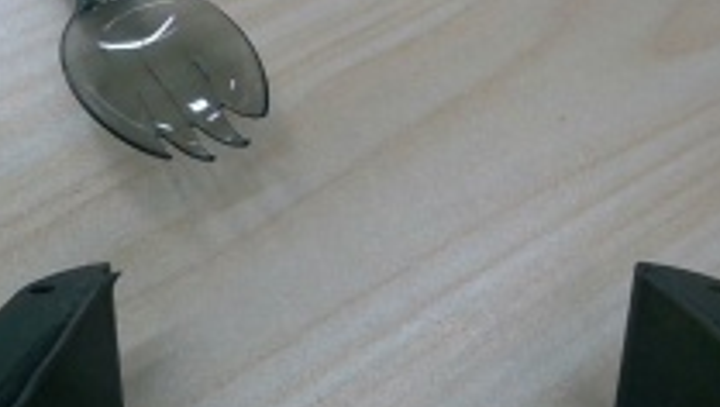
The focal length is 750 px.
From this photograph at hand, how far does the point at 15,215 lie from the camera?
0.395 ft

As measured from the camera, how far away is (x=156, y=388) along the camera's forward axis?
0.106 metres

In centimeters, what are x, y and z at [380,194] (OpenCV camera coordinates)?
(0.3, -0.1, 12.8)

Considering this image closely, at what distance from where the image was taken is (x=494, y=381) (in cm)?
11.1

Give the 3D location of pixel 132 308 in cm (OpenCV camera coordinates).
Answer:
(-3.5, 1.6, 11.3)

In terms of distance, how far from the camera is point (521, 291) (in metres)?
0.120

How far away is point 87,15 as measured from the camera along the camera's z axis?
5.30 inches

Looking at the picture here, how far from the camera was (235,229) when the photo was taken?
122mm

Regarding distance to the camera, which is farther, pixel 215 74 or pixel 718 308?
pixel 215 74

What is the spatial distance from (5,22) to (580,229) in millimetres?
114

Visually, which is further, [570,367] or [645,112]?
[645,112]

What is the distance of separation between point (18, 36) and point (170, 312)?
68 millimetres

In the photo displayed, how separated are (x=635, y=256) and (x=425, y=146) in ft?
0.130

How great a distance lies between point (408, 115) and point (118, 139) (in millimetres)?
52

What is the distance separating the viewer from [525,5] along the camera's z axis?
0.157 metres

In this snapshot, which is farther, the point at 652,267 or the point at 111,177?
the point at 111,177

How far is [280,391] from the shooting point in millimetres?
108

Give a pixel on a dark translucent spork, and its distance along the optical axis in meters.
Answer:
[167,70], 0.129 meters
